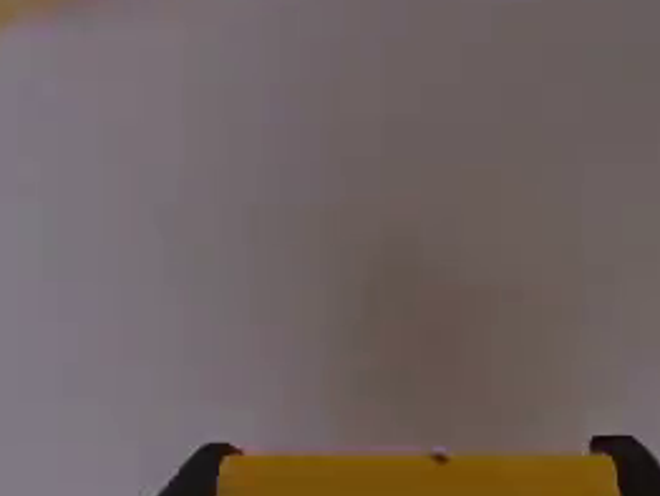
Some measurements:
What's the distance to point <444, 399> from the camera position?
(A) 0.133 metres
(B) 0.237 metres

(A)

Checking: how far is point <76, 333> from my camera right now?
(A) 0.195 metres
(B) 0.138 metres

(B)

0.25 metres: is point <210, 248> farther than that from the camera?
(A) No
(B) Yes

(A)

distance camera point <76, 107>
(A) 0.119 metres
(B) 0.074 metres
(C) 0.193 metres
(D) 0.312 metres

(A)

From the camera's point of view, which is nearer: point <102, 444> or point <343, 207>?
(A) point <102, 444>
(B) point <343, 207>

(B)

